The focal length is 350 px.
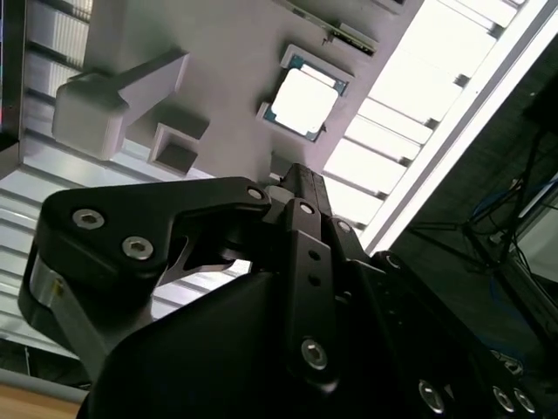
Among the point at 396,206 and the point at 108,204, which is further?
the point at 396,206

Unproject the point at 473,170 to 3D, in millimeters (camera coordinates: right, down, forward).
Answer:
(692, -127, 1212)

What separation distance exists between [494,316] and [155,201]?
1883mm

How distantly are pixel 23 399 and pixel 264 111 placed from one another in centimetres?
91.9

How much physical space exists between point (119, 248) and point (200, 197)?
3.2 centimetres

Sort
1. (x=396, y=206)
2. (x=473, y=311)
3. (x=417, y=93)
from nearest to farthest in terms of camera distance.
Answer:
(x=417, y=93), (x=396, y=206), (x=473, y=311)

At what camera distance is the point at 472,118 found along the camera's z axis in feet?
0.960

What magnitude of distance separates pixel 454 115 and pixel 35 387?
1031 millimetres

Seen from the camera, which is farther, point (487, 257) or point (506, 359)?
point (506, 359)

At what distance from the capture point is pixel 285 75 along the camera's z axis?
266 millimetres

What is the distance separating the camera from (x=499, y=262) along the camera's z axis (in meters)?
1.002

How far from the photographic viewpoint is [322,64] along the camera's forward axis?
0.258 metres

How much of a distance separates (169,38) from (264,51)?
74 millimetres

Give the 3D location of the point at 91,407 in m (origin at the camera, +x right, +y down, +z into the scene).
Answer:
(-0.027, 0.028, 0.049)

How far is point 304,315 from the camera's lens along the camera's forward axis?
0.235 feet

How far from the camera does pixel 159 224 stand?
0.083 metres

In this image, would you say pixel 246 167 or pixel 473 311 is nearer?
pixel 246 167

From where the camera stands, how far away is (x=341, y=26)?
234 millimetres

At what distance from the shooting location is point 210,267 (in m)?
0.109

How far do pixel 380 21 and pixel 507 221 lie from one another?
1.249 metres

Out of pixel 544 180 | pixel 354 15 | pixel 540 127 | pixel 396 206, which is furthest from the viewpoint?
pixel 544 180

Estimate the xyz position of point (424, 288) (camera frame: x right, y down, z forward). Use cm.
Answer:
(4.8, 2.7, 11.2)

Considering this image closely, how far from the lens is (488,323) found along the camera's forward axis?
1.606 metres
